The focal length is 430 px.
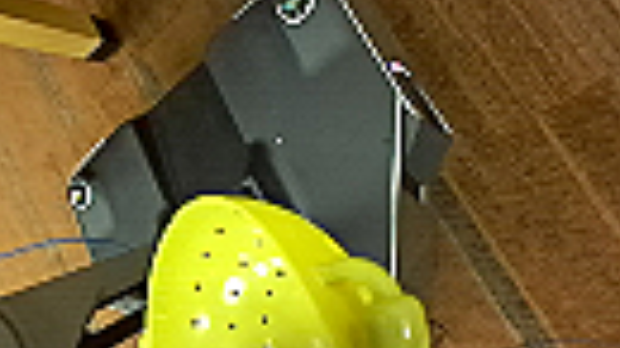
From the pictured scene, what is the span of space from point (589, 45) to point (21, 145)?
4.742 feet

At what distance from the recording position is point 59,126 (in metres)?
1.207

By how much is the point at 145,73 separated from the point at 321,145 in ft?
2.191

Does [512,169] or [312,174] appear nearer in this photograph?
[312,174]

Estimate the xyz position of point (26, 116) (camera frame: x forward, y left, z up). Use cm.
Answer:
(126.1, 83.5, 16.9)

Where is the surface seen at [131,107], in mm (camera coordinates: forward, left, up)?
(1088, 451, 169)

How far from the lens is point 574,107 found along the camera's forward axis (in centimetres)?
71.1

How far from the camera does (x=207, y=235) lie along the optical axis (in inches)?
7.34

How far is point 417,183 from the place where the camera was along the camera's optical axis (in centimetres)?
59.6

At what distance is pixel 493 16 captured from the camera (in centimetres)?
74.3

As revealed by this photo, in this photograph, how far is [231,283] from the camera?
188mm

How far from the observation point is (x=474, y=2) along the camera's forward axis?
752 millimetres

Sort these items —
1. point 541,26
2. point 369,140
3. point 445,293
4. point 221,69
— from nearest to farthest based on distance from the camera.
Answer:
point 369,140
point 221,69
point 541,26
point 445,293

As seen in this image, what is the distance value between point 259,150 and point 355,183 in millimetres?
152

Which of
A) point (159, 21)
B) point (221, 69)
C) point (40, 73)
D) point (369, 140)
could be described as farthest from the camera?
point (40, 73)

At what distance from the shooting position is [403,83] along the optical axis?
549 mm

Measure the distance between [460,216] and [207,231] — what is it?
69.5cm

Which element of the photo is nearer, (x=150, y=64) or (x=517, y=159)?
(x=517, y=159)

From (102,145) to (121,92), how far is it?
0.367 m

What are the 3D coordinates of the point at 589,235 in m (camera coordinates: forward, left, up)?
(0.723, -0.467, -0.104)

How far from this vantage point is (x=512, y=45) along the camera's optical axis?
73.6 cm

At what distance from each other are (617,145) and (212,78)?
2.164 feet

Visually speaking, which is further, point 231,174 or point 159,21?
point 159,21
